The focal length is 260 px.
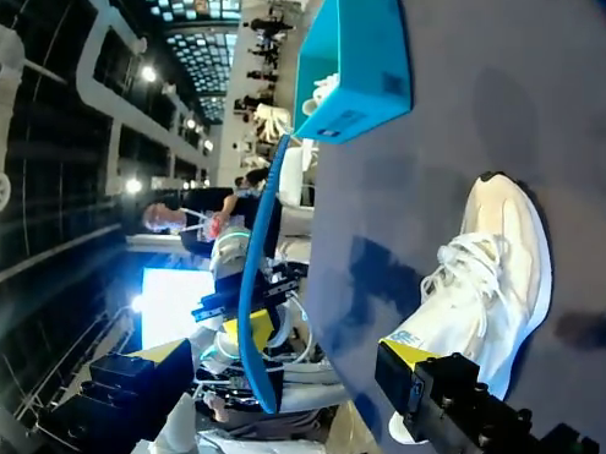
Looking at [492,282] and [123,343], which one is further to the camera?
[123,343]

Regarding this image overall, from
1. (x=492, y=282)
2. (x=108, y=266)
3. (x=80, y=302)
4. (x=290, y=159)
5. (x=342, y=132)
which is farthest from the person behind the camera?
(x=108, y=266)

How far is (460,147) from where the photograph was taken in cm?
29.4

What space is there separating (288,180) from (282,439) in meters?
2.994

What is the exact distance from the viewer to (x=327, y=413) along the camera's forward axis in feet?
7.688

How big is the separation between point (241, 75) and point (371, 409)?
7.641 m

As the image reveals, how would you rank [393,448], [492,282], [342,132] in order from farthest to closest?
[342,132]
[393,448]
[492,282]

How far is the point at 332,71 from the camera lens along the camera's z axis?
0.714m

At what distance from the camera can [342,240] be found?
0.706m

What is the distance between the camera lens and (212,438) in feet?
7.146

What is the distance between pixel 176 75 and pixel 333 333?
8.728 m

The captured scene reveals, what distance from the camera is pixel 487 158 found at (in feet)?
0.813

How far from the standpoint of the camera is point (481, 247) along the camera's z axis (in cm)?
18.2

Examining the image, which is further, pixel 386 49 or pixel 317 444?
pixel 317 444

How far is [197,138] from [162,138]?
3.689 ft

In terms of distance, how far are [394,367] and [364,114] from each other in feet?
1.562

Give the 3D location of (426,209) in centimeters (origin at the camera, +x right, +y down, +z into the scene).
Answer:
(19.3, -3.0, 36.9)

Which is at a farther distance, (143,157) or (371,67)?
(143,157)

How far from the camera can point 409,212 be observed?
1.356 feet

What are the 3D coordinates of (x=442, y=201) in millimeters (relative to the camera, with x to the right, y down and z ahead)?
(202, -41, 334)

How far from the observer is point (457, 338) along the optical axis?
0.522ft

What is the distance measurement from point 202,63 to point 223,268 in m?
8.326

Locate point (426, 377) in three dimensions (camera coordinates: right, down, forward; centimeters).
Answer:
(4.0, 4.6, 6.5)
